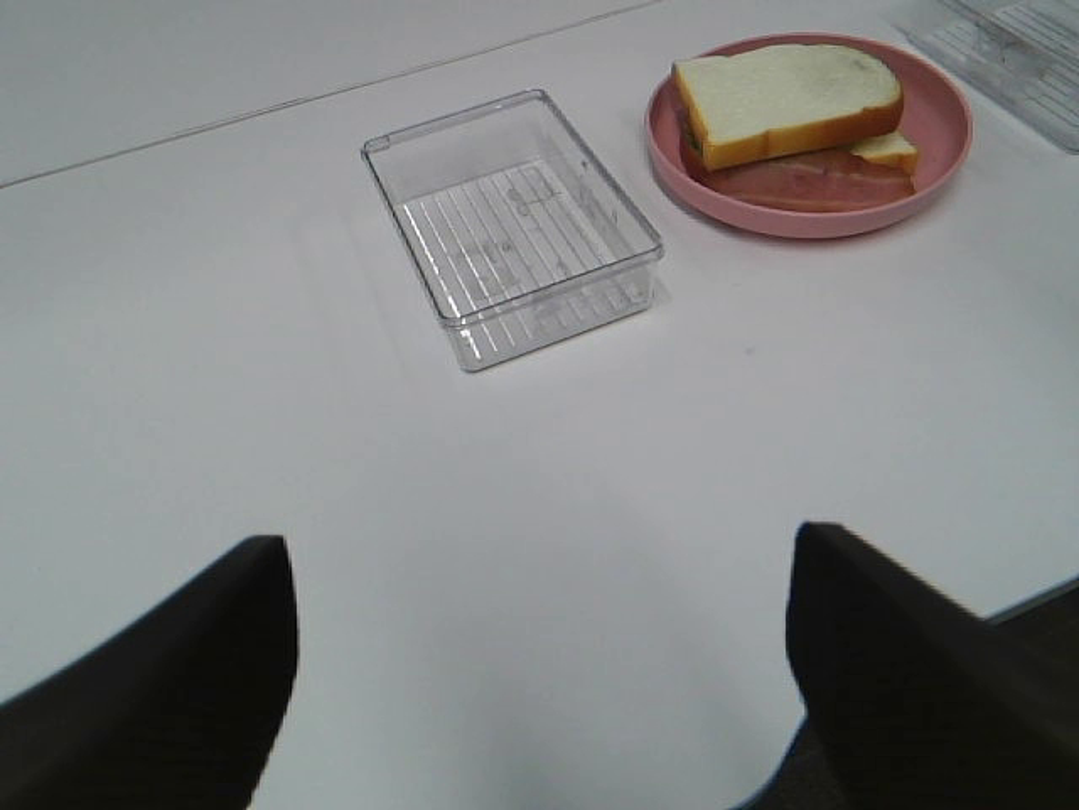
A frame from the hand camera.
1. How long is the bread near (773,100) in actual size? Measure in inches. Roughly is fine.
5 inches
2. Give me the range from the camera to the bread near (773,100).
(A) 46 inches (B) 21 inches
B
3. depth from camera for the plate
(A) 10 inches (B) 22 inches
B
